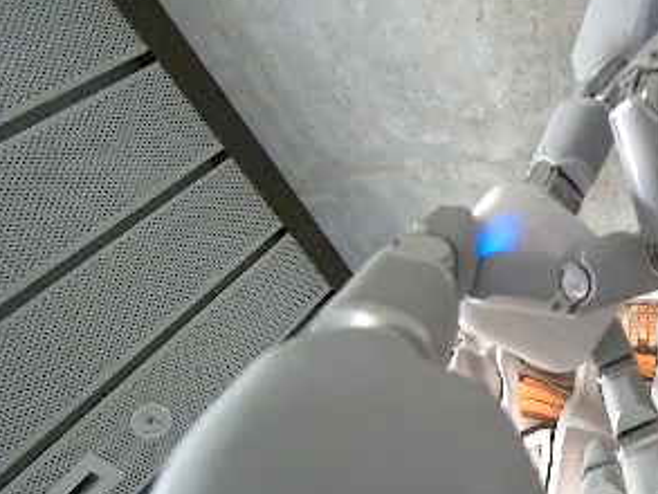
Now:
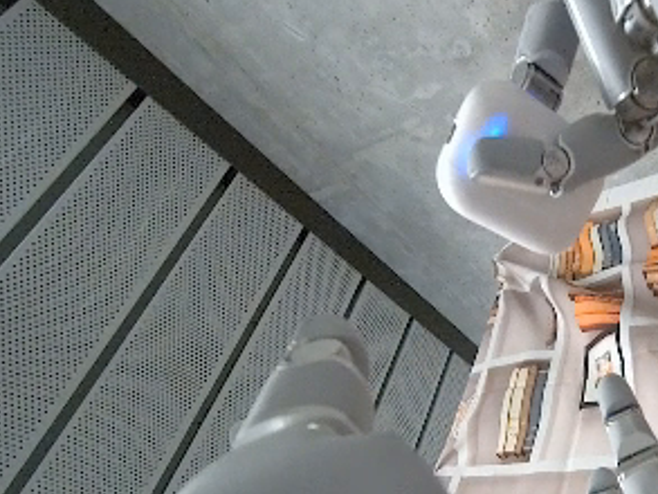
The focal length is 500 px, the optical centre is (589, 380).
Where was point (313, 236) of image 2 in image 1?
[290, 238]
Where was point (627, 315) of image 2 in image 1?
[569, 413]
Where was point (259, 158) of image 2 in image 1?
[257, 149]
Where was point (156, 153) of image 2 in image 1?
[151, 113]
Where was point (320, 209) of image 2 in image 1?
[305, 214]
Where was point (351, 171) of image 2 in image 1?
[345, 188]
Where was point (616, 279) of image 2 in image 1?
[570, 372]
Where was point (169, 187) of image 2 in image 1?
[150, 152]
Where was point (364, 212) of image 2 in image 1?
[349, 229]
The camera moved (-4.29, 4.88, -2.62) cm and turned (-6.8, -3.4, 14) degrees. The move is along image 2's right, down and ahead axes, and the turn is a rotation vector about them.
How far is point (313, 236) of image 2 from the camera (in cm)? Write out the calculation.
Same point in image 1: (290, 238)
Lens distortion: small, but non-square pixels can throw off triangulation
Estimated depth ≈ 134.6 cm
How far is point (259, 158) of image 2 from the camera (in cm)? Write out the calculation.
Same point in image 1: (257, 149)
Lens distortion: small, but non-square pixels can throw off triangulation
Estimated depth ≈ 122.8 cm
